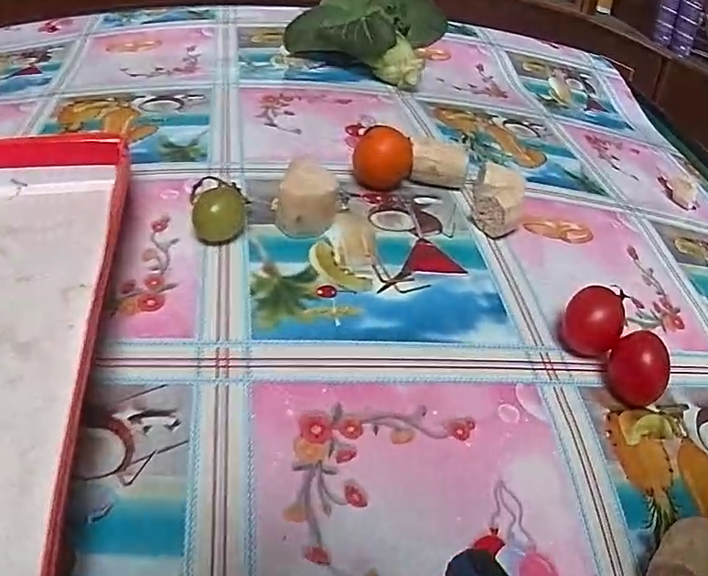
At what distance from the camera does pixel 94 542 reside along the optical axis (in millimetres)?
145

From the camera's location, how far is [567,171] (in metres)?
0.40

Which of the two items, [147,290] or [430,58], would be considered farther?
[430,58]

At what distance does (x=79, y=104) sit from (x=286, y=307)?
0.883 feet

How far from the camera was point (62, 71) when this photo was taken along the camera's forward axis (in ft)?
1.41

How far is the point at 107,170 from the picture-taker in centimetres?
28.7

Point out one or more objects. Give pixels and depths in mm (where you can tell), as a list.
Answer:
- red-rimmed white tray [59,454]
- leafy green vegetable [368,20]: 443 mm
- green tomato [219,211]: 254 mm

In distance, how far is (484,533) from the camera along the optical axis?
17.3 cm

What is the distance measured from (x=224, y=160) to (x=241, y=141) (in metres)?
0.03

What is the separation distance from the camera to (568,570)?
16.7 cm

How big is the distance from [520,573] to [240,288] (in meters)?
0.16

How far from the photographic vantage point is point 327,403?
20.3 cm

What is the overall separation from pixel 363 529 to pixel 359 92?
0.36 meters

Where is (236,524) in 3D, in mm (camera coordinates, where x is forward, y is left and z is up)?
(160, 35, -73)

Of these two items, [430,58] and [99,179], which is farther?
[430,58]

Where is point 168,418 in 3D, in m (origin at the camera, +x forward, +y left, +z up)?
(0.185, 0.064, -0.045)

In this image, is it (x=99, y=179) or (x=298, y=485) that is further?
(x=99, y=179)

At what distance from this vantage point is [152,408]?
0.19m
